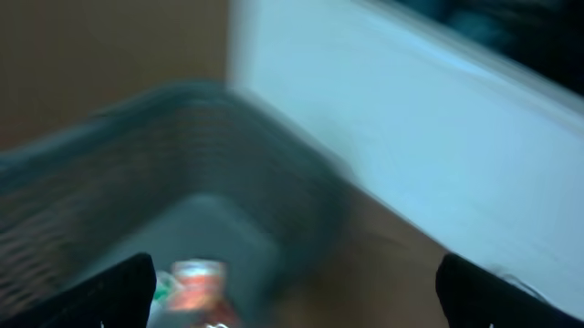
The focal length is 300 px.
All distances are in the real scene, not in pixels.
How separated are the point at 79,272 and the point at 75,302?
1.663 feet

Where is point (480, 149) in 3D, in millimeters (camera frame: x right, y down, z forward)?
(323, -25, 508)

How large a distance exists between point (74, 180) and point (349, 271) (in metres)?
0.49

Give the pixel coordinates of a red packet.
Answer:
[197,282]

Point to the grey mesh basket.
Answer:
[182,164]

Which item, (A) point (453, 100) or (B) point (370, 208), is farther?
(B) point (370, 208)

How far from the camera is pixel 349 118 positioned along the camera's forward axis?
635mm

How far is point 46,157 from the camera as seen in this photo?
0.33m

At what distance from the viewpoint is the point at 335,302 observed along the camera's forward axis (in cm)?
54.8

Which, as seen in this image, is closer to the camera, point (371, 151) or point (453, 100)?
point (453, 100)

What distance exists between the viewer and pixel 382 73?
539 millimetres

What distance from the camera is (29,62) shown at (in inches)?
29.78

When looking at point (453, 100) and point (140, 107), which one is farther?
point (453, 100)

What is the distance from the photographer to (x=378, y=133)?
2.016 ft

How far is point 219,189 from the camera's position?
0.58 m

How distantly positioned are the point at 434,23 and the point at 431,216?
0.39 m

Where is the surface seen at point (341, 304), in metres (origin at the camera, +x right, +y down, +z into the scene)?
(0.089, 0.260, 0.547)

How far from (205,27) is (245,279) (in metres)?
0.58

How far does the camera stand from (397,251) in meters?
0.64
